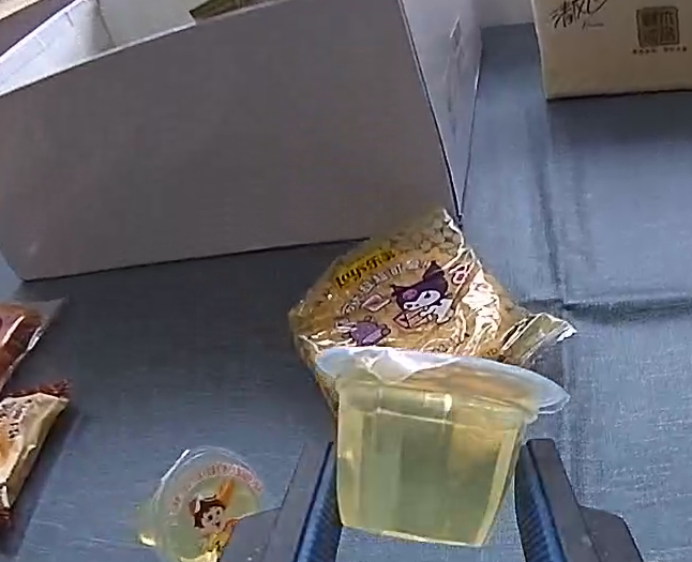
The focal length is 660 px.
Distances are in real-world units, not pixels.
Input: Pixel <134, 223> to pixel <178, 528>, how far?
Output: 7.6 inches
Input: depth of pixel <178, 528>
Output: 7.2 inches
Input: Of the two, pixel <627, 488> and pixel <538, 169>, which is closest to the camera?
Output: Pixel <627, 488>
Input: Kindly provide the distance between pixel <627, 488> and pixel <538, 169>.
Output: 7.0 inches
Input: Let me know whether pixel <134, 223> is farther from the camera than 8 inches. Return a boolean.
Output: True
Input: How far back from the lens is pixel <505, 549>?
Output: 7.0 inches
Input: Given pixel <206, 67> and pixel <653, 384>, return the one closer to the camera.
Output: Pixel <653, 384>
